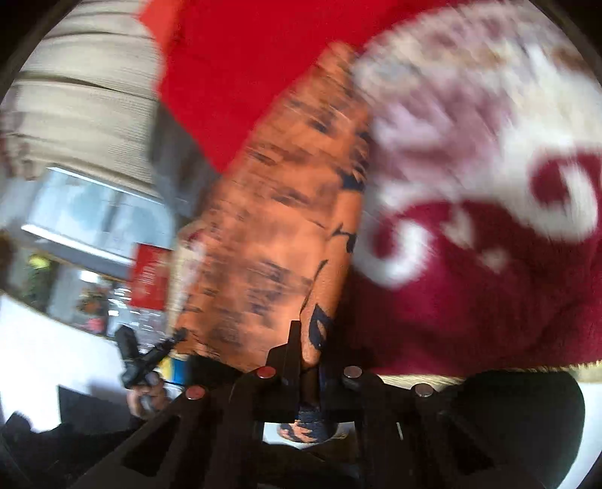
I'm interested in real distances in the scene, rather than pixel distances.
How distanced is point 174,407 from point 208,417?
0.012 metres

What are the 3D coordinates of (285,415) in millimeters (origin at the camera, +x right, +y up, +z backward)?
(-7, -55, -68)

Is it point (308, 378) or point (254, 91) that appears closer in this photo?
point (308, 378)

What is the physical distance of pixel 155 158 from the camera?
90.2cm

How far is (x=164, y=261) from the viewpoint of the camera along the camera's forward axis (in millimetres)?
980

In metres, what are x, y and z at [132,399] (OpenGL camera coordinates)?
(-0.301, -0.244, -0.261)

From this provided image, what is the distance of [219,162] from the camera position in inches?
24.48

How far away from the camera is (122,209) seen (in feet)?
3.649

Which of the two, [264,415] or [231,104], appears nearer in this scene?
[264,415]

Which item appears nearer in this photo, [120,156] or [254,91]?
[254,91]

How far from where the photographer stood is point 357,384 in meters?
0.074

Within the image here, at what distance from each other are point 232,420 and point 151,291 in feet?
3.573

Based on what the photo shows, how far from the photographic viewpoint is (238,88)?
441mm

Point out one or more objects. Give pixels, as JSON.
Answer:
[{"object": "orange floral garment", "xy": [278, 241]}]

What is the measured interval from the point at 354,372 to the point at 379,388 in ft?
0.042

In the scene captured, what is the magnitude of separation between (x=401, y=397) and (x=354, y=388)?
18 mm

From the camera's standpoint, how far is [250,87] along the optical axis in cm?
42.9

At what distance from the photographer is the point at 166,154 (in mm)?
849
